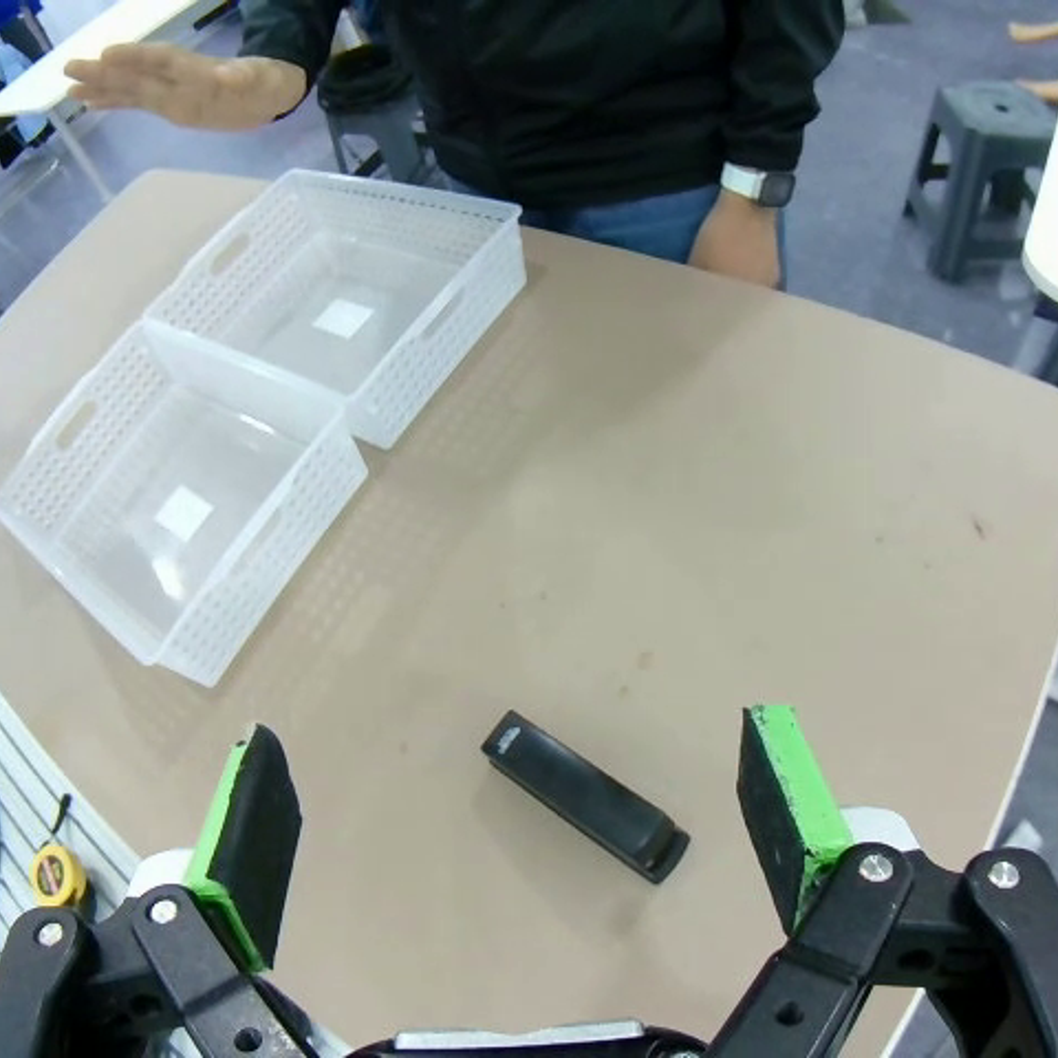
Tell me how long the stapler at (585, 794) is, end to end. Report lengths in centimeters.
12
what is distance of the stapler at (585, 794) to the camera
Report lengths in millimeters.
390
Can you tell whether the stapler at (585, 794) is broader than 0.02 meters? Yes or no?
yes
